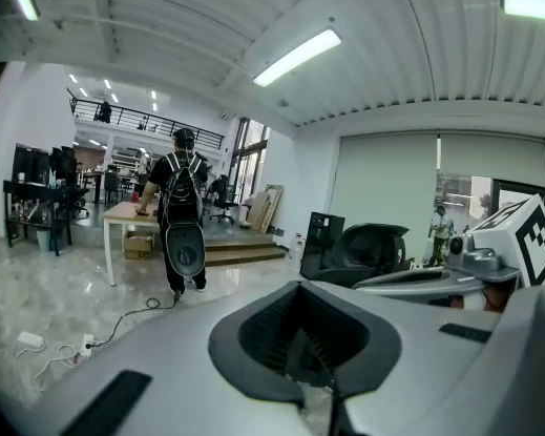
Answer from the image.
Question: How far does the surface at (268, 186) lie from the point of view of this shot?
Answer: The depth is 13.7 ft.

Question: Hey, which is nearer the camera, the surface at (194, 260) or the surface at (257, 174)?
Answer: I'd say the surface at (194, 260).

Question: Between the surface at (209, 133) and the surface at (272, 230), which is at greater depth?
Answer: the surface at (209, 133)

